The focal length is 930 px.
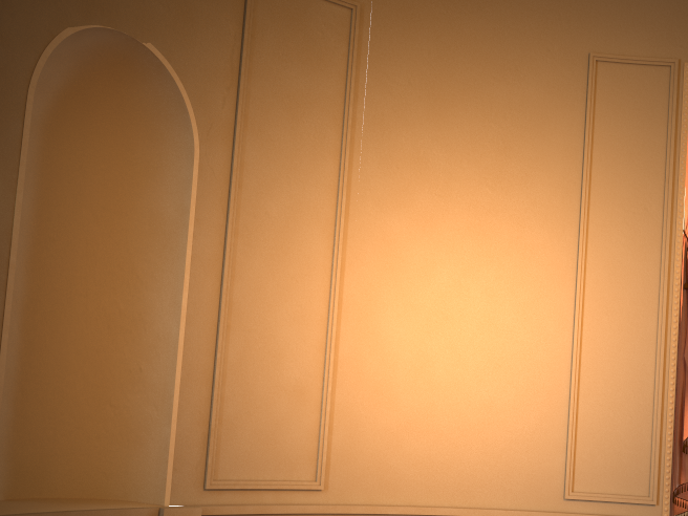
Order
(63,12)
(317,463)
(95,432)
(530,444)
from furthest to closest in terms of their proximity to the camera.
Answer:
(530,444) > (317,463) > (95,432) > (63,12)

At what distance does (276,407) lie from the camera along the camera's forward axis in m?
5.09

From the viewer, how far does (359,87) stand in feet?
18.2

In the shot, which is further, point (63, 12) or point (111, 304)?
point (111, 304)

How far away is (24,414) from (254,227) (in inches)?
58.7

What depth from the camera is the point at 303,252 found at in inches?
208

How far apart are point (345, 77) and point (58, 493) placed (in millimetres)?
2759

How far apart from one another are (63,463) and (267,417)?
1045 millimetres

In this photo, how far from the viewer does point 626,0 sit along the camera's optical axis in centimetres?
599

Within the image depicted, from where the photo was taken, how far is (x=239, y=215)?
5.08m

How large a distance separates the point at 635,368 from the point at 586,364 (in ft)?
0.99

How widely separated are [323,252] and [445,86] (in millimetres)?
1322

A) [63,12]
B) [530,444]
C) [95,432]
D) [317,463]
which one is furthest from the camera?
[530,444]

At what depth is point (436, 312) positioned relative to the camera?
556cm

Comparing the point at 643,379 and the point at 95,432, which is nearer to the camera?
the point at 95,432

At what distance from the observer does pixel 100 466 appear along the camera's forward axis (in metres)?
4.81

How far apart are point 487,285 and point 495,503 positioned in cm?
133

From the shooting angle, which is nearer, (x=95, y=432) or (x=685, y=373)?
(x=95, y=432)

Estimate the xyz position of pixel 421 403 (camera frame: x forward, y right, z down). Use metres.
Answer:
(5.45, 0.45, 0.86)

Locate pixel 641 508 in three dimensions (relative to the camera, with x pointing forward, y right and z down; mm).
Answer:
(5444, 1816, 1526)

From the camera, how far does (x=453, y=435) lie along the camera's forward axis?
215 inches

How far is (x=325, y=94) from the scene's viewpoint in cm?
545

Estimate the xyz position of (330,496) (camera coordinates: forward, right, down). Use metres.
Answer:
(5.18, -0.08, 1.34)
